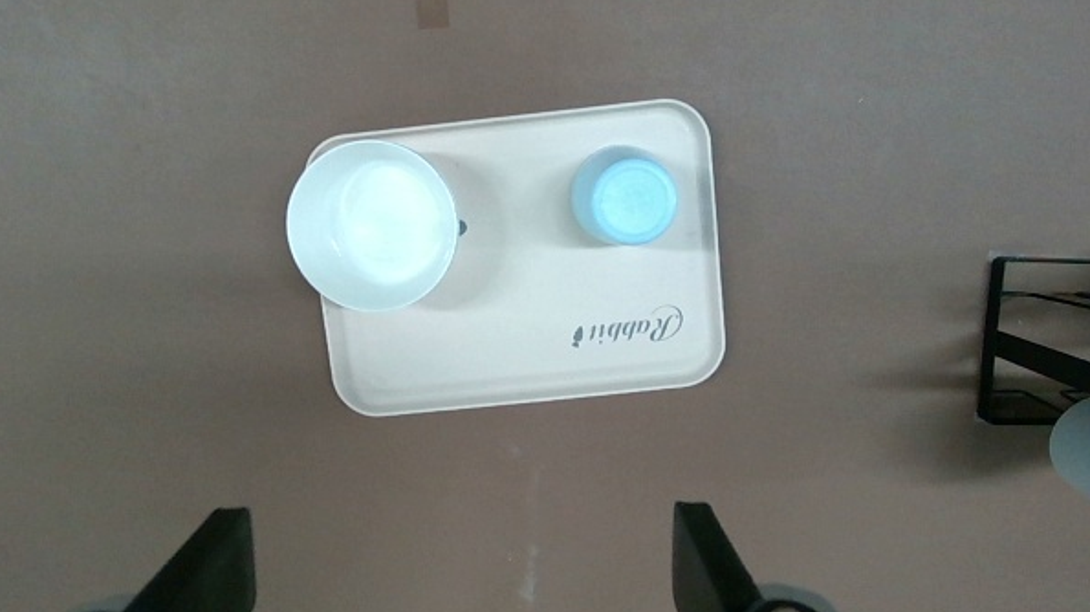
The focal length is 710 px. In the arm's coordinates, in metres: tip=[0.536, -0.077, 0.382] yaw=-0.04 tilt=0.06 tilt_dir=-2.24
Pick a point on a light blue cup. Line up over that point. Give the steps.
Light blue cup: at (621, 191)
Going straight down, the gripper lands at: (517, 260)
Offset right in the image ≈ 0.070 m
Offset up in the image ≈ 0.057 m
Image right, in the arm's axes = (cos(yaw), sin(yaw)) = (cos(-0.04), sin(-0.04)) = (0.999, -0.040)
Image up, in the arm's axes = (-sin(yaw), cos(yaw)) = (0.040, 0.999)
Move = offset right · image right + offset up · image up = 0.070 · (0.999, -0.040) + 0.057 · (0.040, 0.999) = (0.072, 0.054) m
Target = tip + move = (0.536, -0.077) + (0.072, 0.054) = (0.608, -0.023) m
Length of the move = √(0.072² + 0.054²) = 0.090 m
Already lined up (within 0.02 m)? 0.090 ≥ 0.02, so no
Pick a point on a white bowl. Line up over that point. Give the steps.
White bowl: at (372, 222)
Going straight down, the gripper lands at: (517, 260)
Offset right in the image ≈ -0.106 m
Offset up in the image ≈ 0.033 m
Image right, in the arm's axes = (cos(yaw), sin(yaw)) = (cos(-0.04), sin(-0.04)) = (0.999, -0.040)
Image up, in the arm's axes = (-sin(yaw), cos(yaw)) = (0.040, 0.999)
Move = offset right · image right + offset up · image up = -0.106 · (0.999, -0.040) + 0.033 · (0.040, 0.999) = (-0.105, 0.037) m
Target = tip + move = (0.536, -0.077) + (-0.105, 0.037) = (0.431, -0.040) m
Length of the move = √((-0.105)² + 0.037²) = 0.111 m
Already lined up (within 0.02 m)? 0.111 ≥ 0.02, so no
